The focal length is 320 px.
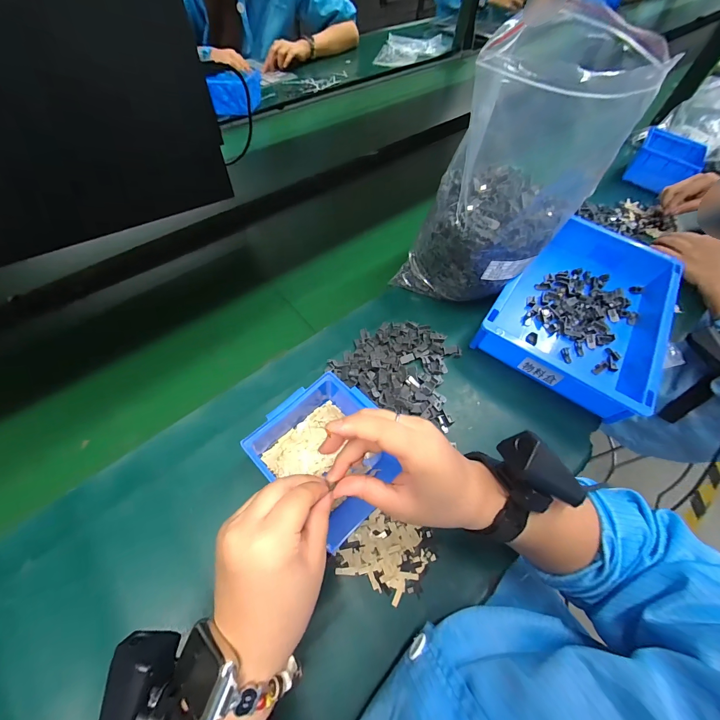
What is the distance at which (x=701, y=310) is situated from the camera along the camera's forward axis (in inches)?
21.55

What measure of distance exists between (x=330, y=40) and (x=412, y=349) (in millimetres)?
1225

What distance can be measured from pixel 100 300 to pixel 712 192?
1291mm

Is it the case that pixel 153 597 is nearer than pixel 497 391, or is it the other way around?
pixel 153 597

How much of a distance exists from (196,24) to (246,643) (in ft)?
4.924

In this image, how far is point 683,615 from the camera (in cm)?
21.0

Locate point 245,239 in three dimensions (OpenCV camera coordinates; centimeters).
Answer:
(-22.2, -23.2, 61.6)

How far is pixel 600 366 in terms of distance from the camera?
1.477ft

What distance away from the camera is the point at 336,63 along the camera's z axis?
3.549ft

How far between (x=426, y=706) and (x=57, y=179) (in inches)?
28.38

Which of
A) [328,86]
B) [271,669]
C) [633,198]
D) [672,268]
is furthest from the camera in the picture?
[328,86]

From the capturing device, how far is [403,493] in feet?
0.742

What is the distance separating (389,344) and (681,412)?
587 mm

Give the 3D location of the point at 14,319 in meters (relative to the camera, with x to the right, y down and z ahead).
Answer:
(-0.522, -0.062, 0.482)

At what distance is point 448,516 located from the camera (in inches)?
9.04

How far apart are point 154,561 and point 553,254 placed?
27.72 inches

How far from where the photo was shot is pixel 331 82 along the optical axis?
94.3 cm

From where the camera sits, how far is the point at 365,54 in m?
1.098

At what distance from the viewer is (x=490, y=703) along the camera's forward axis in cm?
19.3

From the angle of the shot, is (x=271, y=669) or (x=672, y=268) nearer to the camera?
(x=271, y=669)

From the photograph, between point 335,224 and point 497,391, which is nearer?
point 497,391

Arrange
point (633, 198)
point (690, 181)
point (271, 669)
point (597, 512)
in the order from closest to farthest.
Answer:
point (271, 669), point (597, 512), point (690, 181), point (633, 198)

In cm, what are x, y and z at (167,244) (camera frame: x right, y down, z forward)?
(-34.7, -20.9, 57.5)
